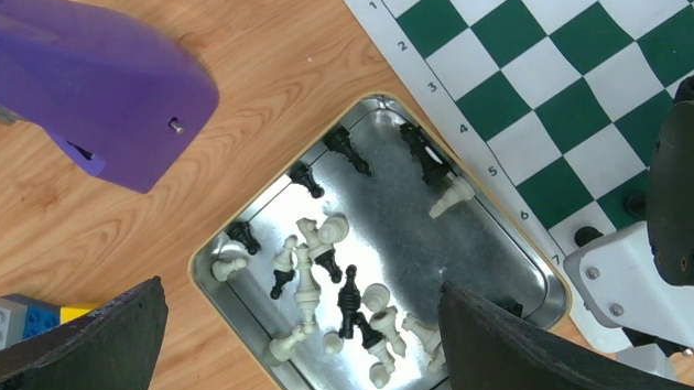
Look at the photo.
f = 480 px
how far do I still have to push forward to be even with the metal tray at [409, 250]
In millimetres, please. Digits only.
126
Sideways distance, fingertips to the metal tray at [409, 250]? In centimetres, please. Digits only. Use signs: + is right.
+7.5
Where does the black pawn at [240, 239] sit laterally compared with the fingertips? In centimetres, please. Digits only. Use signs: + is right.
-4.8
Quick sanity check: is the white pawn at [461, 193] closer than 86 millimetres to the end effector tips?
no
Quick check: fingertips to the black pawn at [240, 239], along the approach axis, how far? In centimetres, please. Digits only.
14.0
